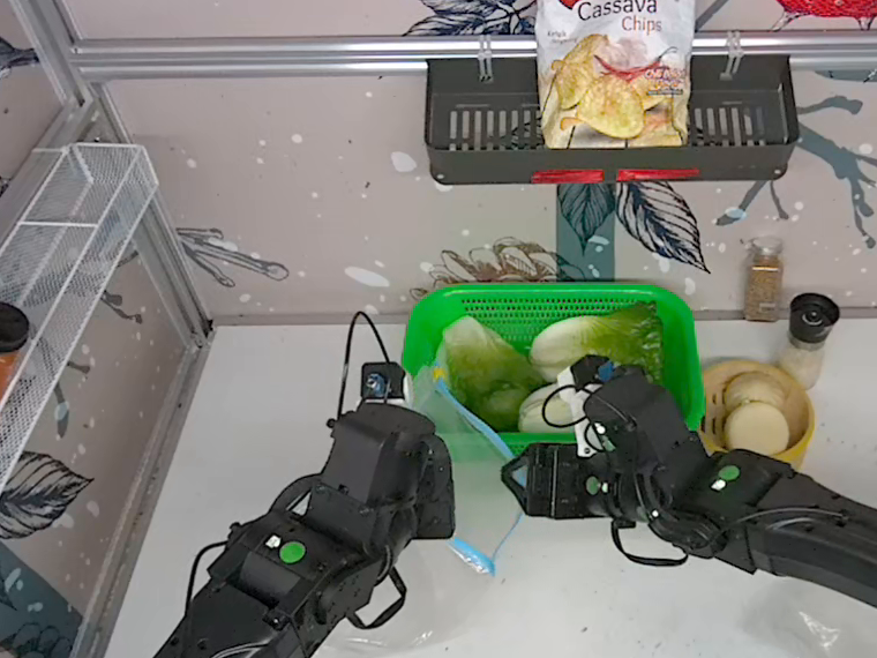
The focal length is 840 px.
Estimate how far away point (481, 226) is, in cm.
117.6
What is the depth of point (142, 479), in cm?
112.2
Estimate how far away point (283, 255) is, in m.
1.204
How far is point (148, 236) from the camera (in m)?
1.132
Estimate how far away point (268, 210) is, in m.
1.146
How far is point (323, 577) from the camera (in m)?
0.511
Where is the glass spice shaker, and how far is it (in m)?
(764, 261), 1.204 m
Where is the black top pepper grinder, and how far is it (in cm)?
(812, 315), 108.1 cm
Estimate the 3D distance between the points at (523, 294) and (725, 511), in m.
0.616
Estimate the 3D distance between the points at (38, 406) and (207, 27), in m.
0.472
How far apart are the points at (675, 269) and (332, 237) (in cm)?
49.6
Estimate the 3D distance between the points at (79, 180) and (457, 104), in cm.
43.1
